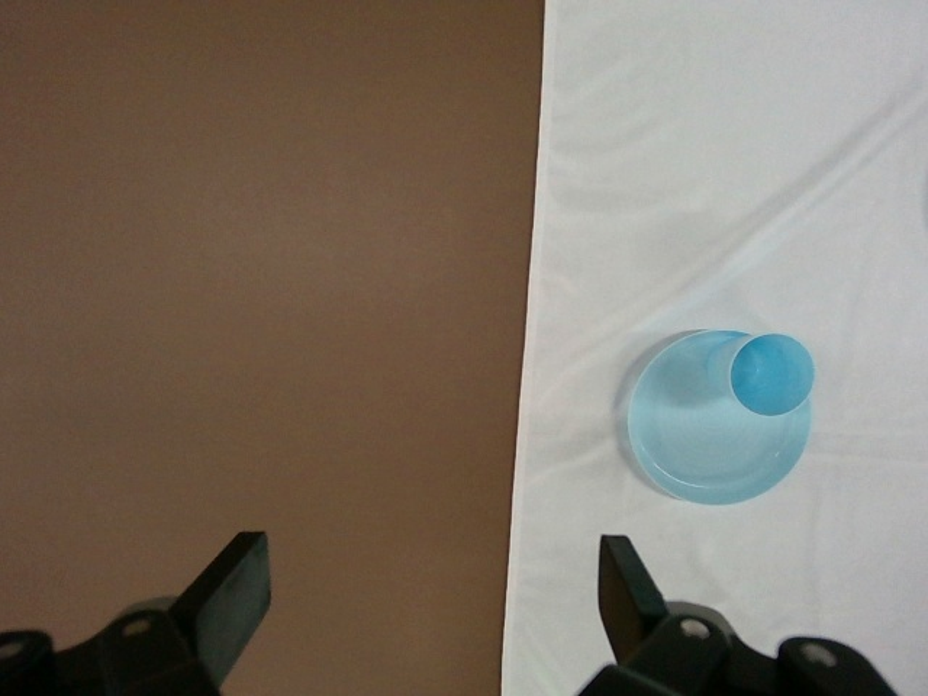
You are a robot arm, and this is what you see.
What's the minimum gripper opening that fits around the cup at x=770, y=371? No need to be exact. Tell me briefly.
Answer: To fit around the cup at x=770, y=371, the fingers should spread 10 cm.
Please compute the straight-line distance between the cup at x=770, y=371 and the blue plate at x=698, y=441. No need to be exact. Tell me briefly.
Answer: The Euclidean distance from the cup at x=770, y=371 to the blue plate at x=698, y=441 measures 10 cm.
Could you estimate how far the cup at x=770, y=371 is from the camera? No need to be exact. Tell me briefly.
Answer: The cup at x=770, y=371 sits 54 cm from the camera.
